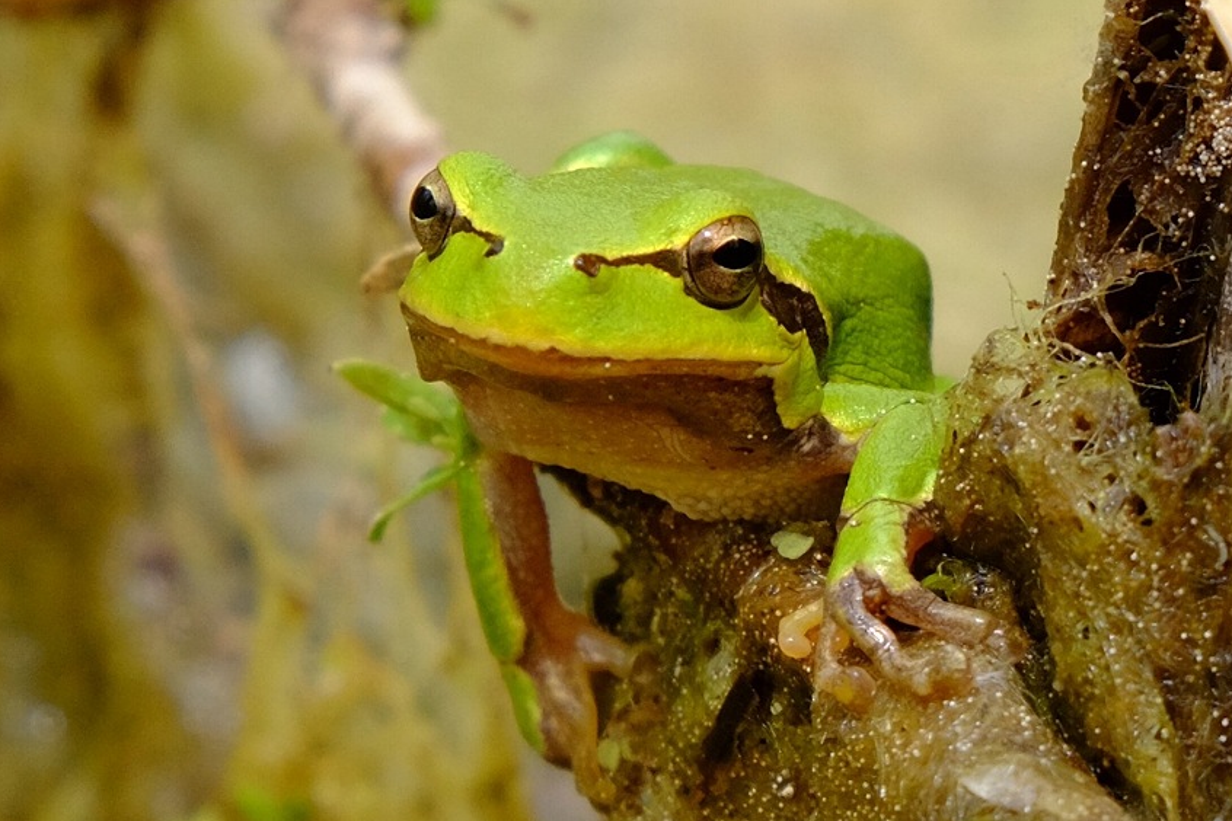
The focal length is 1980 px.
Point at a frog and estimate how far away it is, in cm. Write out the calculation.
Pixel: (680, 395)
Edges: (427, 176), (967, 645)
Apparent span = √((967 - 427)² + (645 - 176)²) = 715 px
Actual span ≈ 3.2 cm
Distance = focal length × actual span / apparent span = 1980 × 3.2 / 715 = 8.9 cm
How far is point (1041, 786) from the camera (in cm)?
7.1
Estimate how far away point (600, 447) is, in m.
0.090
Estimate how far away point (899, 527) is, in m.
0.084
